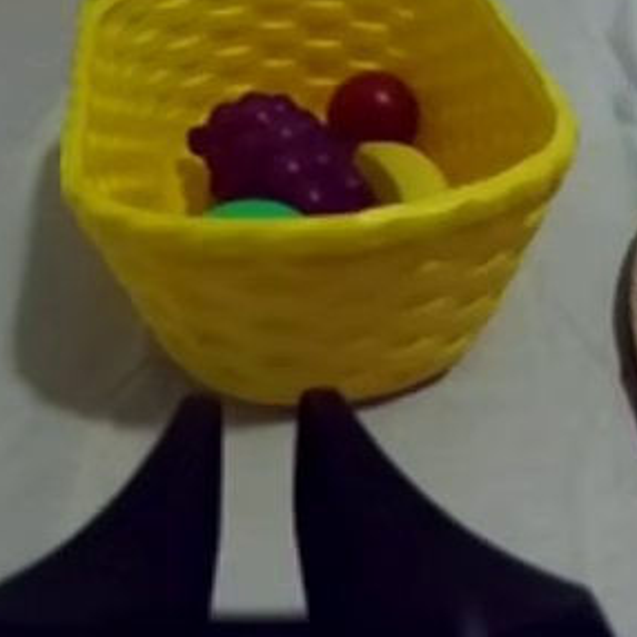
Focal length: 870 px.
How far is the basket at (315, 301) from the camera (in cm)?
31.4
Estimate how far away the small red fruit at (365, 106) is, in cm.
47.8
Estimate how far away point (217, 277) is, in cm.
28.6
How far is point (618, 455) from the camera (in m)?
0.311
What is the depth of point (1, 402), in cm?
37.6
